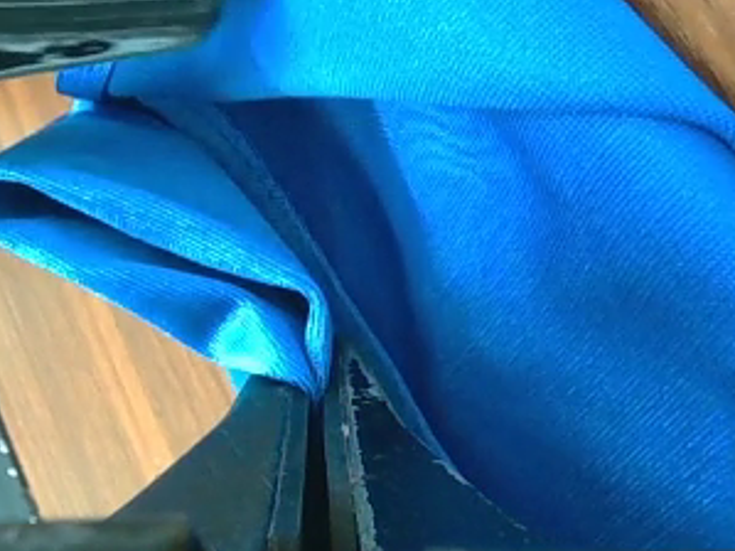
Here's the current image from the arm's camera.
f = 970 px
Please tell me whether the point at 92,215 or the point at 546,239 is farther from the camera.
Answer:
The point at 92,215.
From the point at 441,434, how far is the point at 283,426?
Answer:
3.3 cm.
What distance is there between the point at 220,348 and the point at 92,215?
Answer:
2.9 cm.
